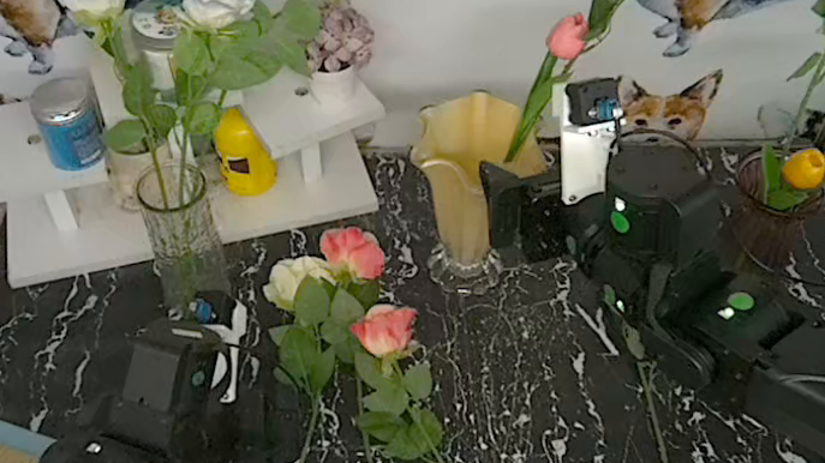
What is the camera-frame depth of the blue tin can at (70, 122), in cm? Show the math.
True span ≈ 11.0 cm
Edge pixels: (56, 74), (84, 171)
Span in the image = √((84 - 56)² + (171 - 74)²) = 101 px
Focal length ≈ 900 px
Distance from the camera = focal length × true span / span in the image = 900 × 11.0 / 101 = 98.0 cm
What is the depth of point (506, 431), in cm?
97.2
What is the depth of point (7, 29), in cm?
111.5
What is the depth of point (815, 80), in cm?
90.6
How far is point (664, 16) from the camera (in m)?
1.13
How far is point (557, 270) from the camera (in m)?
1.11
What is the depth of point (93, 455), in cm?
60.4
